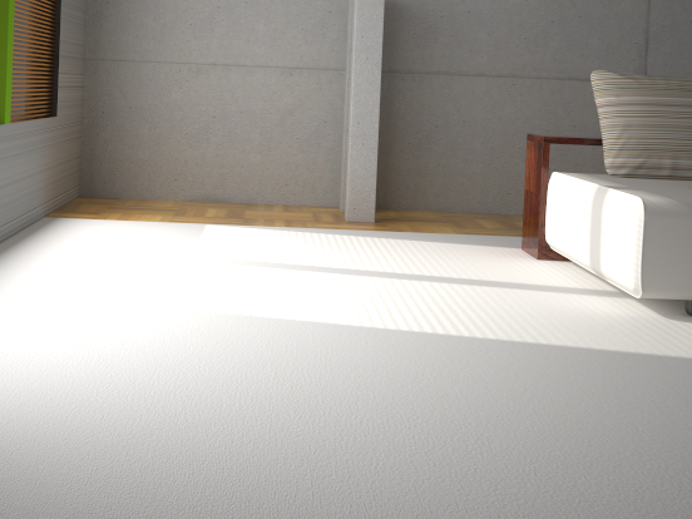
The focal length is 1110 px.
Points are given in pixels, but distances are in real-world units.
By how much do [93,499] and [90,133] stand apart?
641cm

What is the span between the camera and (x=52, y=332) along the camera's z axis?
13.4 feet

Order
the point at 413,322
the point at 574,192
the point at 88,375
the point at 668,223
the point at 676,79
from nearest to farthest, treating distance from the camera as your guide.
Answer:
the point at 88,375 < the point at 413,322 < the point at 668,223 < the point at 574,192 < the point at 676,79

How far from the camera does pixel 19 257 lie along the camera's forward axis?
568cm

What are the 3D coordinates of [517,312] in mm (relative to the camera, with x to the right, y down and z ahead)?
(742, 224, 4956)

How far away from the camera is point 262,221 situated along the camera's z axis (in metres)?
7.70

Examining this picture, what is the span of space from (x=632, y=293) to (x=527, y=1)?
4.21m

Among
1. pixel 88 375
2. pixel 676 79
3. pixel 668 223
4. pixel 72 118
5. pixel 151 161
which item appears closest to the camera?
pixel 88 375

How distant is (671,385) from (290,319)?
4.91ft

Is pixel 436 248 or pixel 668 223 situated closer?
pixel 668 223

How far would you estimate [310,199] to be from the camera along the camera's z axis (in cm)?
881

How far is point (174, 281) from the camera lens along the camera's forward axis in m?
5.25

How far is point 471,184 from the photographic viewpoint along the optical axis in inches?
350

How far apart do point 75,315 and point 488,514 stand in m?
2.29

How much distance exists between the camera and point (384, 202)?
29.1ft

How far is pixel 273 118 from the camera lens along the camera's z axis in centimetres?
869

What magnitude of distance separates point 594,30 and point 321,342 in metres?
5.45

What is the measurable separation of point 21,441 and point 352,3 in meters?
5.93

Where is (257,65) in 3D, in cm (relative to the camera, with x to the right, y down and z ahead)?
(-69, -152, 861)

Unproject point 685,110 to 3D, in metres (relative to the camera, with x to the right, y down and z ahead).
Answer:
(1.90, -0.84, 6.28)

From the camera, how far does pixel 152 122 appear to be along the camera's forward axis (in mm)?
8628

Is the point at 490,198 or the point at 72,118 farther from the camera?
the point at 490,198

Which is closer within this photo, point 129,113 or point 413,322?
point 413,322
